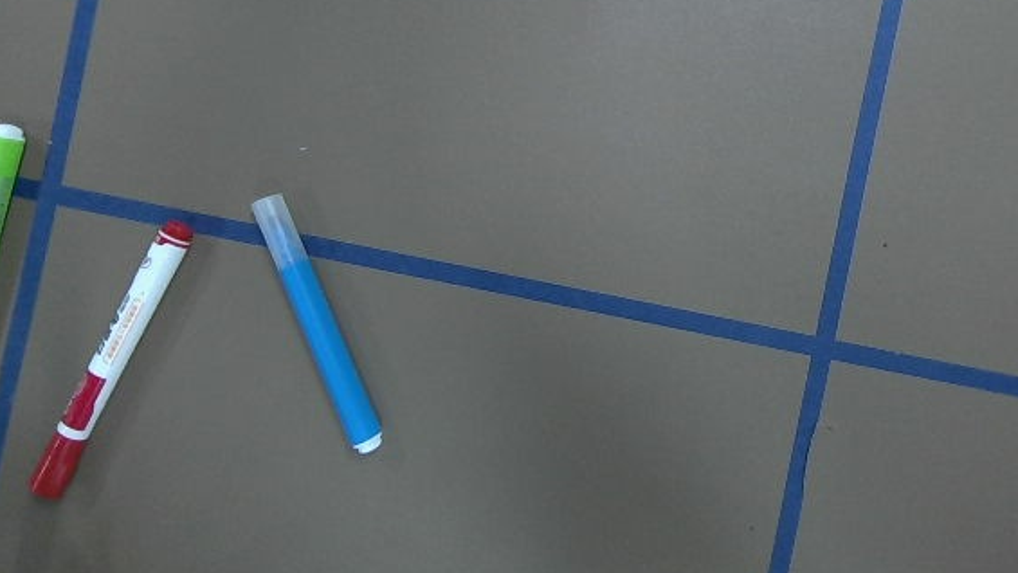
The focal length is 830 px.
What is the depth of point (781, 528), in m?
0.42
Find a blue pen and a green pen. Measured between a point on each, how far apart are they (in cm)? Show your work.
Blue pen: at (312, 310), depth: about 40.3 cm
Green pen: at (8, 137), depth: about 40.4 cm
Offset in the image plane: about 17.1 cm
Depth offset = 40.4 - 40.3 = 0.1 cm
Straight-line distance = sqrt(offset in the image plane^2 + depth offset^2) = sqrt(17.1^2 + 0.1^2) = 17.1 cm
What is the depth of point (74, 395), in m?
0.40
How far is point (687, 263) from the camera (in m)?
0.42
